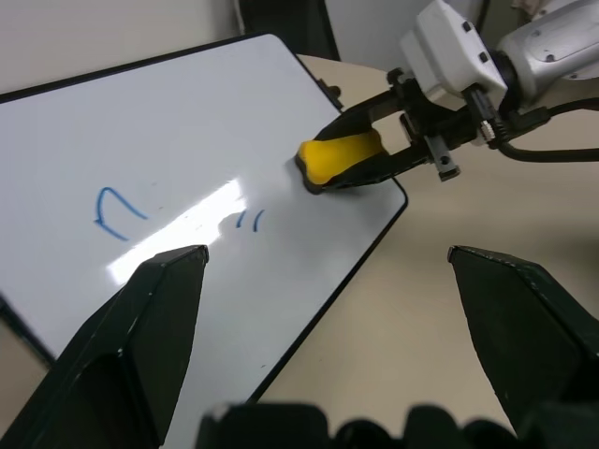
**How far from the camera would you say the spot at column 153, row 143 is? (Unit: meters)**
That's 0.204 meters.

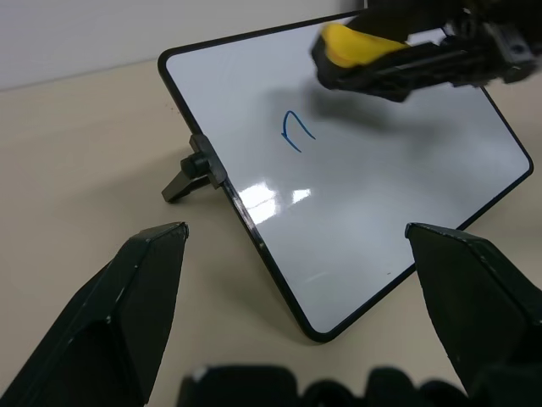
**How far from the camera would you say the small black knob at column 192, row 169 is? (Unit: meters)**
That's 0.189 meters.

